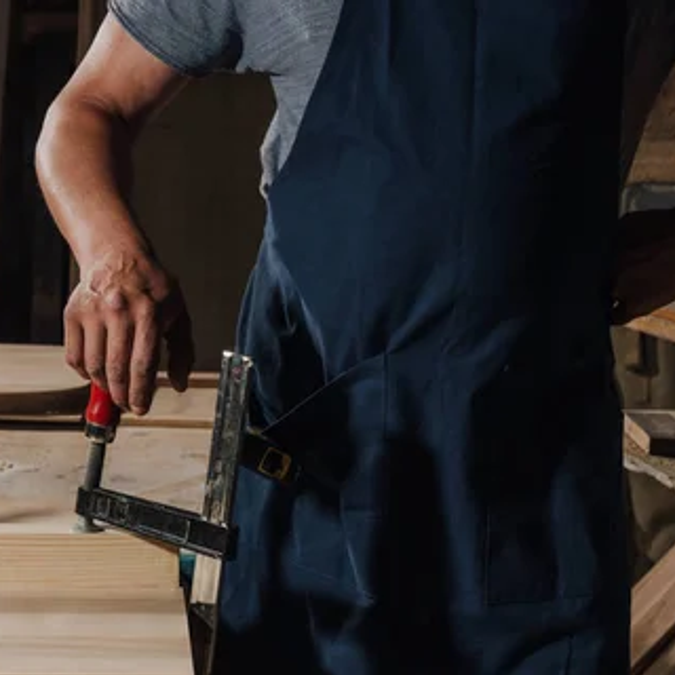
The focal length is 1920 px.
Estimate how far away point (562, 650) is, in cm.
187.8
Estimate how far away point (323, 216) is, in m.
1.870
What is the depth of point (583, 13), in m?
1.810
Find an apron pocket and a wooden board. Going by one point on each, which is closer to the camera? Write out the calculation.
Apron pocket: pixel (547, 486), depth ≈ 187.4 cm
Wooden board: pixel (159, 416), depth ≈ 264.7 cm
Compare the depths: 187.4 < 264.7
Answer: apron pocket
